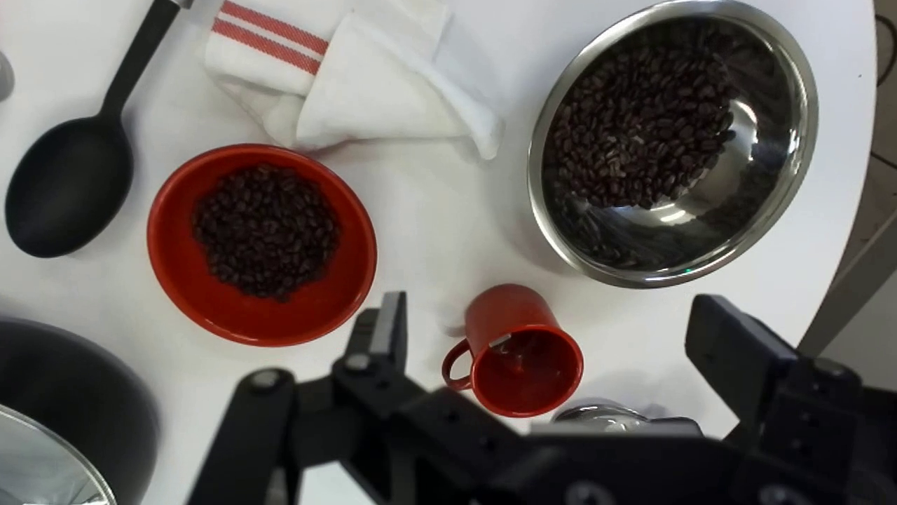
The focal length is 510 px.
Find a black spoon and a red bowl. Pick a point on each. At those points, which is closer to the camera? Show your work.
Black spoon: at (70, 184), depth ~ 37.1 cm
Red bowl: at (254, 321), depth ~ 40.9 cm
Depths: 37.1 < 40.9
Answer: black spoon
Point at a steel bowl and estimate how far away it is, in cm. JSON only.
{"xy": [680, 237], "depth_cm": 42.8}
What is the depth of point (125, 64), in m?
0.359
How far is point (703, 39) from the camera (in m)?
0.358
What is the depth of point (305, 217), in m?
0.410
